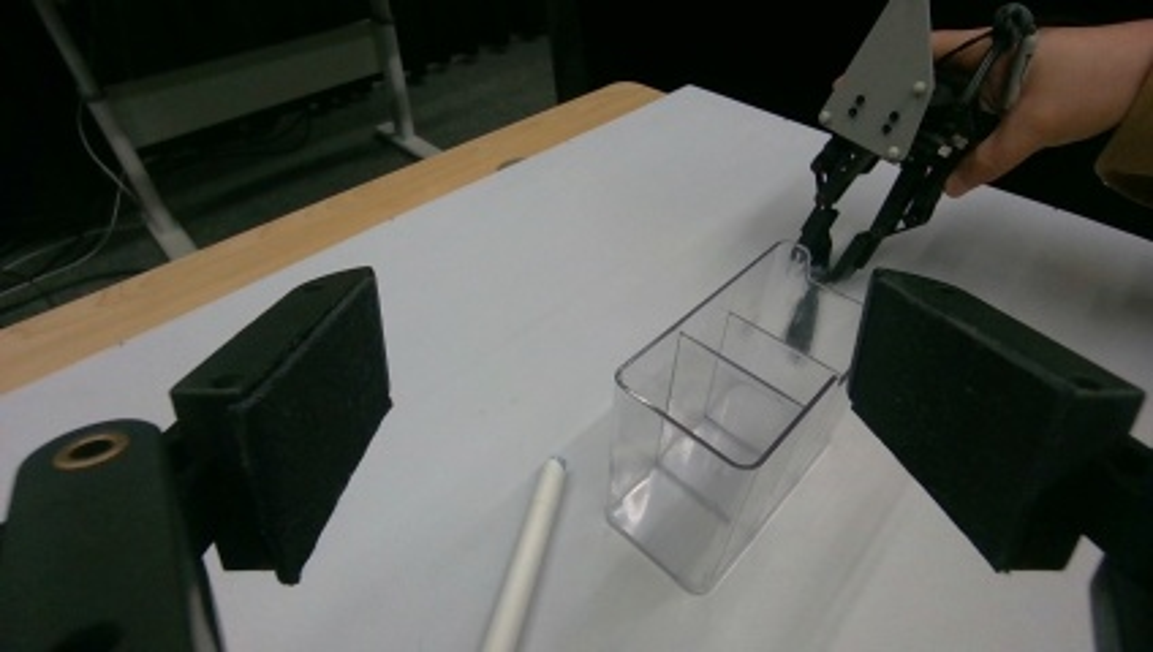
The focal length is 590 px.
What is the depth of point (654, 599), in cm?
26.2
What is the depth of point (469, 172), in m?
0.57
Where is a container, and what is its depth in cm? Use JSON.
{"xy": [721, 463], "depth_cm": 19.5}
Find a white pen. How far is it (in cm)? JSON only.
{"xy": [526, 571], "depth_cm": 26.2}
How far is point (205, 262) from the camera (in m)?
0.47
